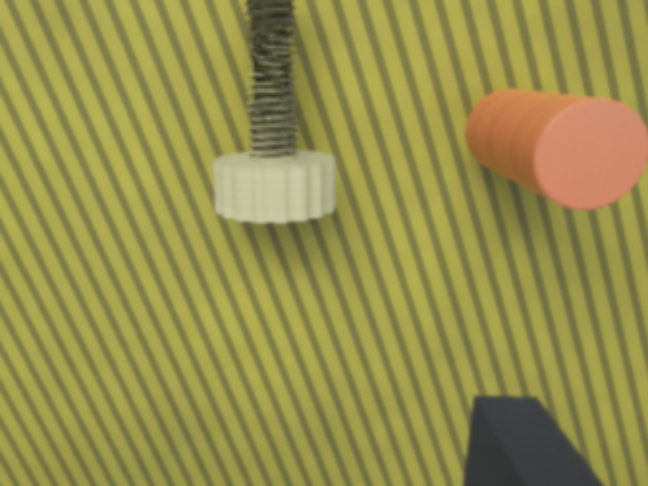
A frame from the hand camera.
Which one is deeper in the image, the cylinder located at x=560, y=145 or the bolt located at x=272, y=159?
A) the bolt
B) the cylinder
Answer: A
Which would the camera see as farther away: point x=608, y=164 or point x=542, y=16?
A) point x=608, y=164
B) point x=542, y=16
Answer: B
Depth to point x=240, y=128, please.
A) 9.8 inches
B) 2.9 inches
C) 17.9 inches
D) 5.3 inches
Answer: A
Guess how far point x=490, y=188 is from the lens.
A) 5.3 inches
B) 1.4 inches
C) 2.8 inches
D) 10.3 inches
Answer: D
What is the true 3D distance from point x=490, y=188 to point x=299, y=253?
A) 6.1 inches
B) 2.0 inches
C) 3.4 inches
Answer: C
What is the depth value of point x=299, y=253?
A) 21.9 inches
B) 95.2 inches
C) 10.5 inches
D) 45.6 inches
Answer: C
